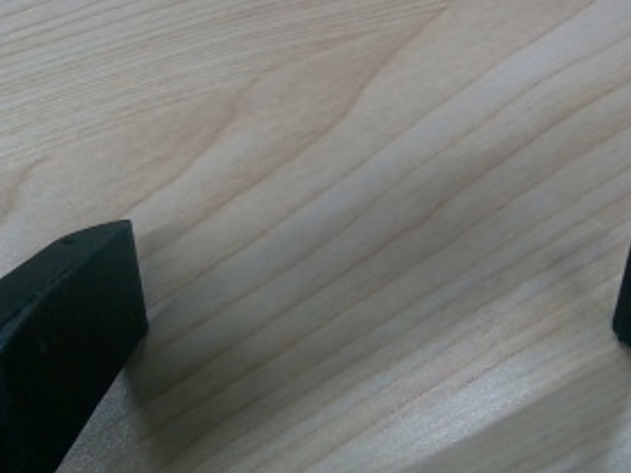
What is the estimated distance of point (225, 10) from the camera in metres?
0.16

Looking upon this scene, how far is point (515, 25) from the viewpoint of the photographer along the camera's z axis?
151 millimetres

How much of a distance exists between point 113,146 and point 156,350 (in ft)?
0.19

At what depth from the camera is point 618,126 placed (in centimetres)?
13.4

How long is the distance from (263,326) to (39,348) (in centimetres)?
5.5

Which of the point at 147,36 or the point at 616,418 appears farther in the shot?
the point at 147,36

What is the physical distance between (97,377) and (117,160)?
0.07 m

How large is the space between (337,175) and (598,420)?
0.275 feet

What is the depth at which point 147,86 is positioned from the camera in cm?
14.4

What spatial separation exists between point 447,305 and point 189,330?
0.201 feet

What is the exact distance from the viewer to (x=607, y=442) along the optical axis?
3.96 inches

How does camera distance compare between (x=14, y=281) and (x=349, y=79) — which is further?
(x=349, y=79)

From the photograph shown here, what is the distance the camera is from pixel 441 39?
0.15 metres

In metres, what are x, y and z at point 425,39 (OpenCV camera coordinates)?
(0.034, -0.061, 0.150)

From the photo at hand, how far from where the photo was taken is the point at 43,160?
13.5cm

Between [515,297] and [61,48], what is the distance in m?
0.15

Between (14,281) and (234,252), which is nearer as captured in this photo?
(14,281)

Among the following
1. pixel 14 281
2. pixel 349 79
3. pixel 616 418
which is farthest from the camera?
pixel 349 79

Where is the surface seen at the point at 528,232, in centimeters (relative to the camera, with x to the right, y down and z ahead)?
(5.5, -0.1, 12.2)

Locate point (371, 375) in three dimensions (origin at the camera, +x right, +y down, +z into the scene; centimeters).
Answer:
(1.3, 3.1, 10.9)

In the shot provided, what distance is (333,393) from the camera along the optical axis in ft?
0.35

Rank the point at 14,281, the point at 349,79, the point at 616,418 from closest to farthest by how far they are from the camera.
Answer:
the point at 14,281 → the point at 616,418 → the point at 349,79

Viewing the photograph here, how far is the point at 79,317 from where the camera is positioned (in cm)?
7.4
